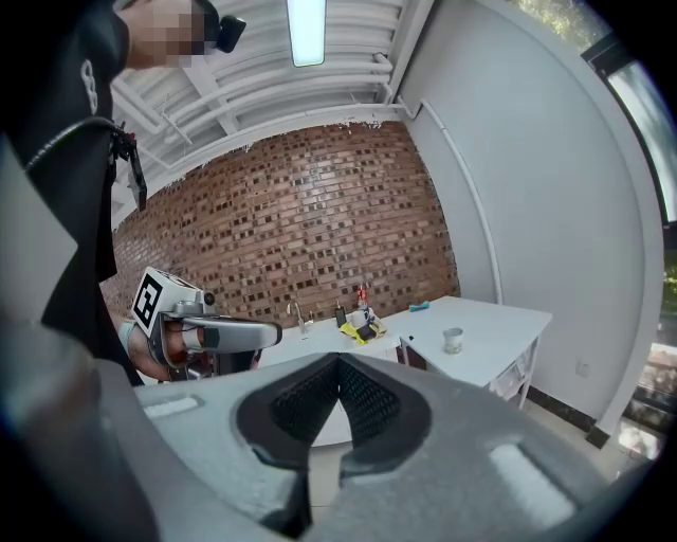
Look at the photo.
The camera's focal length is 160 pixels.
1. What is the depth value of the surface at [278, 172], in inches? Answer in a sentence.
Measured from the camera, the surface at [278, 172] is 45.4in away.
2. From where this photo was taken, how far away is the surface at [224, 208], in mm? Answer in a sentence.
The surface at [224, 208] sits 1118mm from the camera.
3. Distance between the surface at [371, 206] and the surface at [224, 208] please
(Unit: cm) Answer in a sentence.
Measured in 3D, the distance from the surface at [371, 206] to the surface at [224, 208] is 121.6cm.
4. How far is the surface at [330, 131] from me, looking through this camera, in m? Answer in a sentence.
The surface at [330, 131] is at a depth of 1.193m.
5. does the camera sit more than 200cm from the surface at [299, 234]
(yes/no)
no
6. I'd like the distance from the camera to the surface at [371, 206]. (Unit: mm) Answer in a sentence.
From the viewpoint of this photo, the surface at [371, 206] is 1195mm away.
